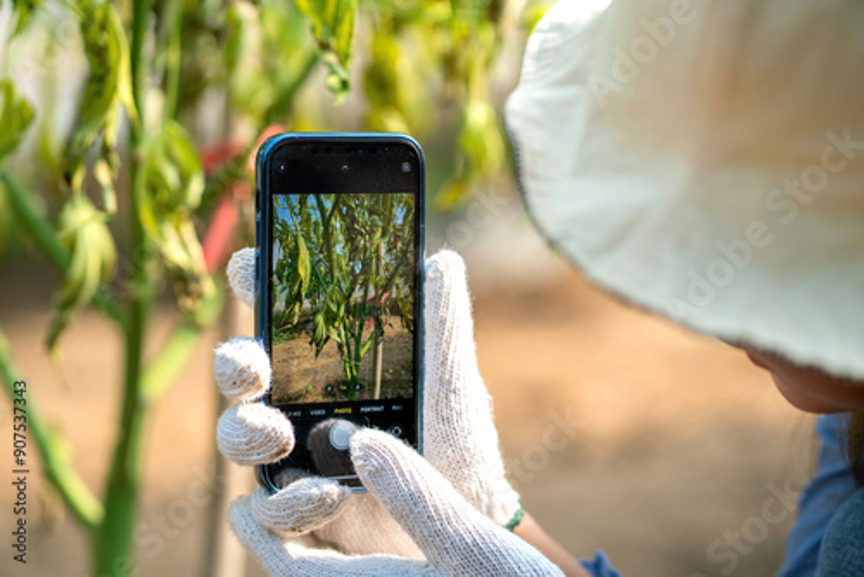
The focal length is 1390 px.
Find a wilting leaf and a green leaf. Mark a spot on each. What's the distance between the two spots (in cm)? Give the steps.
Wilting leaf: at (175, 211), depth ≈ 68.7 cm
Green leaf: at (83, 261), depth ≈ 67.4 cm
Difference across the image ≈ 4.9 cm
Depth difference = 68.7 - 67.4 = 1.3 cm
Total distance = sqrt(difference across the image^2 + depth difference^2) = sqrt(4.9^2 + 1.3^2) = 5.1 cm
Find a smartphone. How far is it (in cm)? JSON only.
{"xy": [339, 292], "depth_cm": 57.9}
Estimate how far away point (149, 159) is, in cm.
67.6
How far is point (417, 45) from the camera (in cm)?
89.0
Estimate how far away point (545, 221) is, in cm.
46.5
